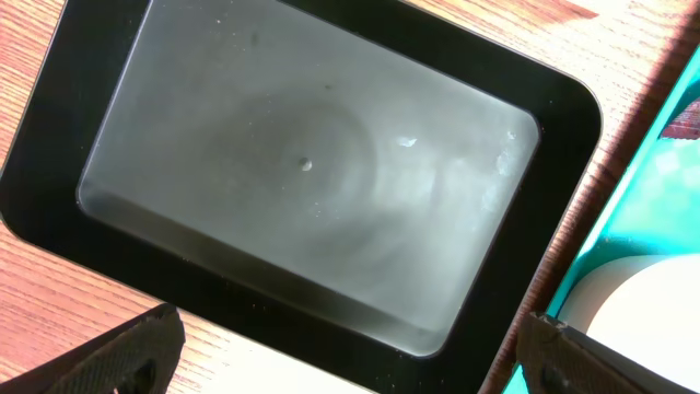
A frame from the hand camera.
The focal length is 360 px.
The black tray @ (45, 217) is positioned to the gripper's left.
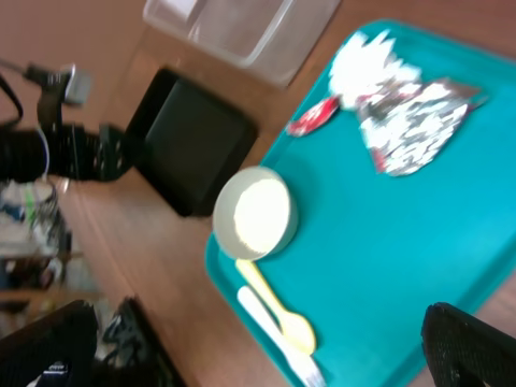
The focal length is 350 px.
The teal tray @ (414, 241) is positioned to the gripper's right.
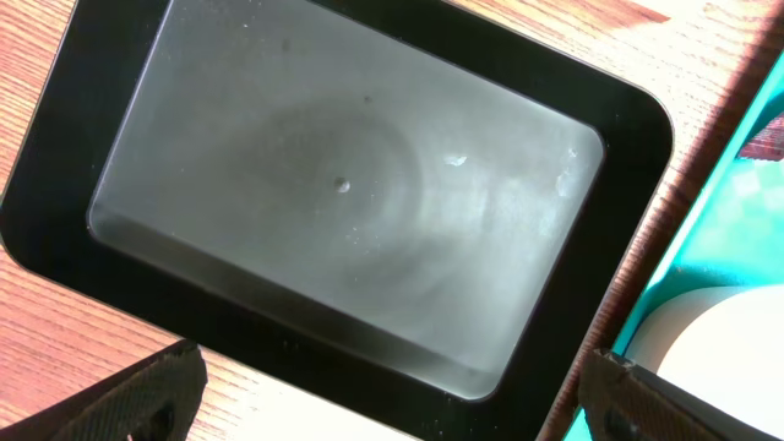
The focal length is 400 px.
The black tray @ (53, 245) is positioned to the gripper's left.
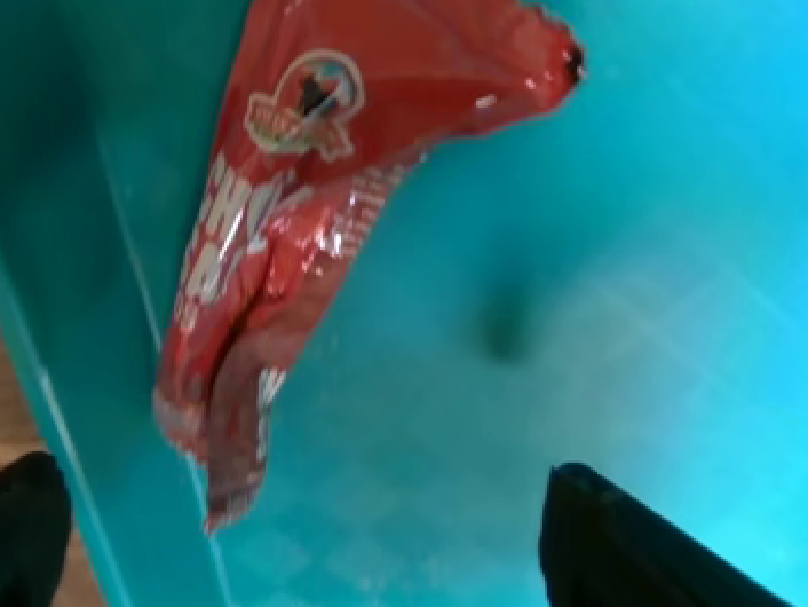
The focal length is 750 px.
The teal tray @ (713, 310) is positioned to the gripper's right.
